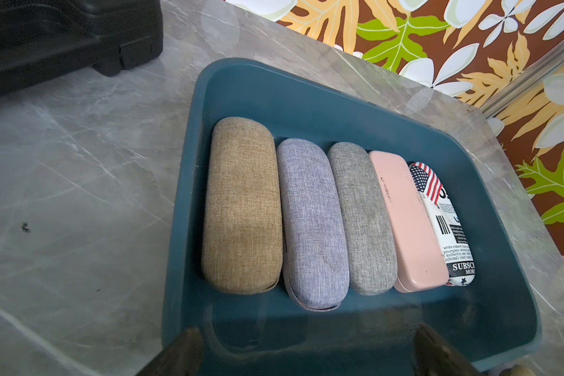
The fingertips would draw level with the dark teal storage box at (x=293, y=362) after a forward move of 5 cm.
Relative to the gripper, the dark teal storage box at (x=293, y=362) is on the left.
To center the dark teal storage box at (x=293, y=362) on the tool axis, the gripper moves 1 cm left and 9 cm down.
